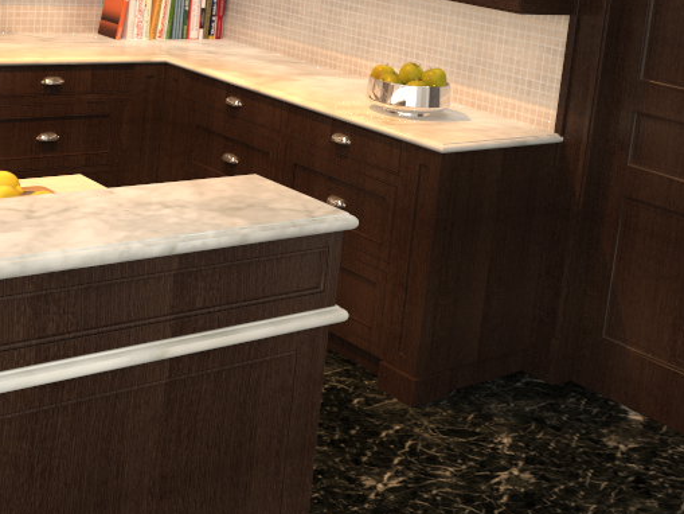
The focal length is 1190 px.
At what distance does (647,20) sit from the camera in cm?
402

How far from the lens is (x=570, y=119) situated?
166 inches

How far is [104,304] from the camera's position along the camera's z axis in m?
1.97

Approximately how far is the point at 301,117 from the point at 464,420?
4.07 ft

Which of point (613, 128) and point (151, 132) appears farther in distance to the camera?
point (151, 132)

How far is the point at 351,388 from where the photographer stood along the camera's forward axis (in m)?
4.23

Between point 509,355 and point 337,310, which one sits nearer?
point 337,310

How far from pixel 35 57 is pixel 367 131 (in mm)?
1450

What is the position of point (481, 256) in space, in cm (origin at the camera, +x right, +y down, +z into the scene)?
(49, 0, 417)

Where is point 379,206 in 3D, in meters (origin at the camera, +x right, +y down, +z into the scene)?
(0.13, -0.18, 4.17)

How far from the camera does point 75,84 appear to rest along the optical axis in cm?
482

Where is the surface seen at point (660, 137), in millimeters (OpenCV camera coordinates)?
(1096, -407, 4065)

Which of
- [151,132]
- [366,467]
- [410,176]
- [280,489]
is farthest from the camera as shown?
[151,132]

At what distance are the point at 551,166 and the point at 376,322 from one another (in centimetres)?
84

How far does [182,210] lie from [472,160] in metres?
1.99

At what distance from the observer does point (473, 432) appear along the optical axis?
13.1 feet

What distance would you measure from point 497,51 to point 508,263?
0.81 metres

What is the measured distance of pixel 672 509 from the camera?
365 cm

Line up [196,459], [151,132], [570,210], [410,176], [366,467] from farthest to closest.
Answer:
[151,132] → [570,210] → [410,176] → [366,467] → [196,459]

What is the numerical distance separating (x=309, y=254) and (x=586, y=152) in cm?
220

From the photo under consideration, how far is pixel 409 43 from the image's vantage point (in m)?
4.79

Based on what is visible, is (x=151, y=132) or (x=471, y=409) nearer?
(x=471, y=409)

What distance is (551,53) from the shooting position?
167 inches
